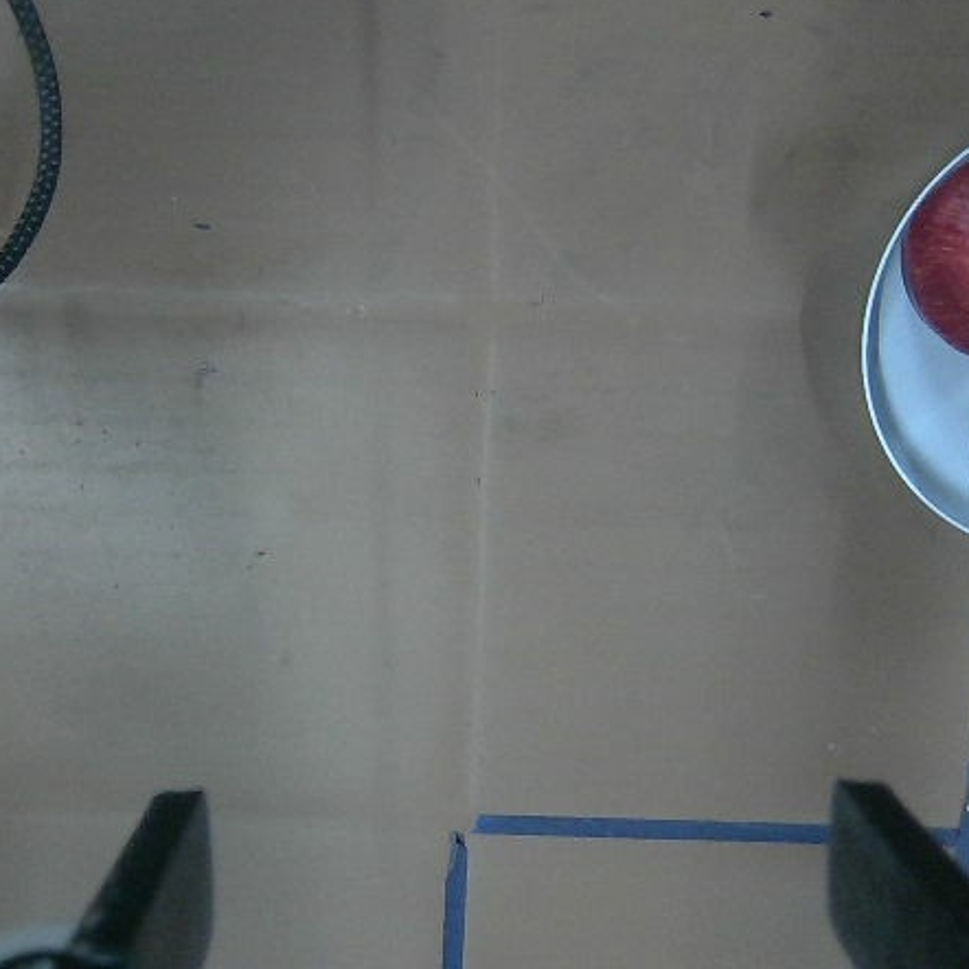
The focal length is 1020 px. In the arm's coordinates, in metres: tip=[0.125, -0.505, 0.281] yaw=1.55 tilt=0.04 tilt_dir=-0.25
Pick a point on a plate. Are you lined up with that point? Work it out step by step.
Plate: pixel (928, 393)
Where the gripper would land: (477, 486)
Error right in the picture ≈ 0.187 m
Error up in the picture ≈ 0.037 m
Picture right, in the arm's axes = (cos(yaw), sin(yaw)) = (cos(1.55), sin(1.55)) = (0.021, 1.000)
Picture up, in the arm's axes = (-sin(yaw), cos(yaw)) = (-1.000, 0.021)
Move = error right · picture right + error up · picture up = 0.187 · (0.021, 1.000) + 0.037 · (-1.000, 0.021) = (-0.033, 0.188) m
Target = tip + move = (0.125, -0.505) + (-0.033, 0.188) = (0.092, -0.317) m
Distance to move = √((-0.033)² + 0.188²) = 0.191 m
Lined up (within 0.02 m)? 0.191 ≥ 0.02, so no
